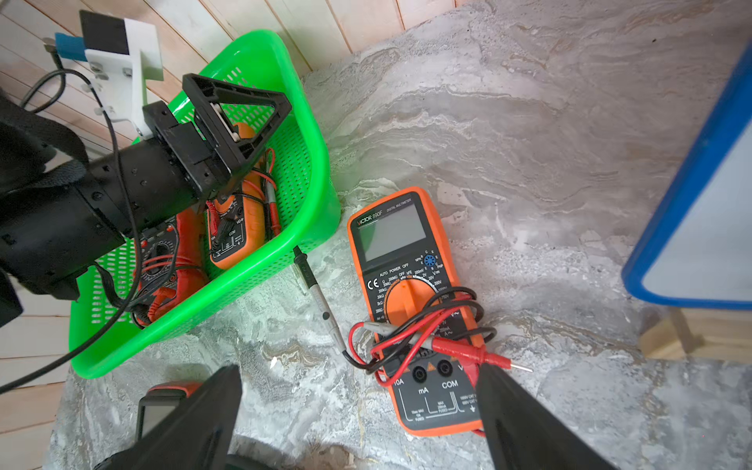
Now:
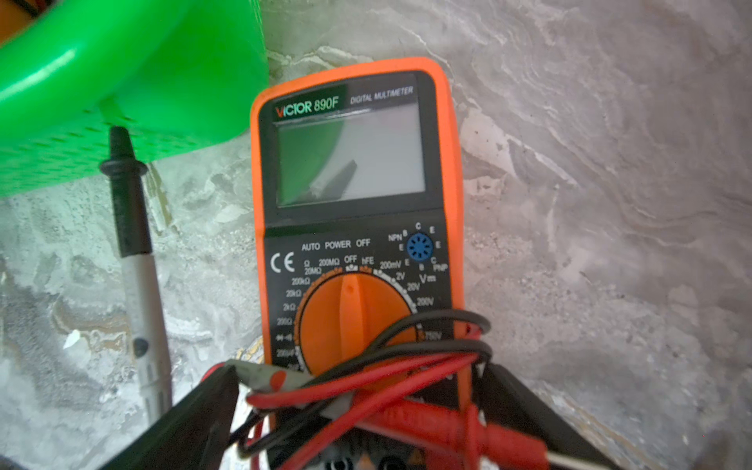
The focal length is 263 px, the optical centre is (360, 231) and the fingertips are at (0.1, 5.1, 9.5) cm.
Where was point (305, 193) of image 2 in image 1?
[376, 252]
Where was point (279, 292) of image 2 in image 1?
[374, 297]
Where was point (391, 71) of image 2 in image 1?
[400, 195]
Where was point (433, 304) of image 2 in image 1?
[441, 283]
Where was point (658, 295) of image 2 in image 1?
[575, 240]
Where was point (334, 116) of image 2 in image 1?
[381, 218]
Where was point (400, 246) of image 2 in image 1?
[421, 262]
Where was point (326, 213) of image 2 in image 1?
[386, 258]
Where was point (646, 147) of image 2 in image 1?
[536, 167]
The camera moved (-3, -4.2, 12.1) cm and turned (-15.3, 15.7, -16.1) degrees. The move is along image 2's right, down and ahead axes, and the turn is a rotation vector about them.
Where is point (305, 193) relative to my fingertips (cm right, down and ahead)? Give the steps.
Same point in image 1: (376, 252)
Lens distortion: small, but non-square pixels can throw off triangulation
Estimated depth ≈ 10.3 cm
Right of the camera = (x - centre x) * depth / focal length = (305 - 360) * 10.3 / 263 = -2.2 cm
Down from the camera = (y - centre y) * depth / focal length = (193 - 231) * 10.3 / 263 = -1.5 cm
From the fingertips = (right, down, depth) - fingertips = (-2.2, -1.5, 10.3) - (0.1, 5.1, 9.5) = (-2.3, -6.6, 0.8) cm
If I closed now, would that point be between the fingertips? no
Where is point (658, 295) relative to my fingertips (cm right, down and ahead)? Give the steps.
Same point in image 1: (575, 240)
Lens distortion: small
Without the rotation = (575, 240) rotated by (15.3, -15.7, 16.1) degrees = (475, 215)
Shift in x = 475 - 658 = -183 px
Pixels from centre = 475 - 360 = 115 px
Depth = (focal length * move right - pixels from centre * move ahead) / shift = (263 * (-3) - 115 * 12.1) / (-183) = (-789 - 1391.5) / (-183) = -2180.5 / (-183) = 11.9 cm
Right of the camera ≈ 13.5 cm
Down from the camera ≈ 2.7 cm
From the fingertips = (right, down, depth) - fingertips = (13.5, 2.7, 11.9) - (0.1, 5.1, 9.5) = (13.4, -2.4, 2.4) cm
If I closed now, would that point be between the fingertips? no
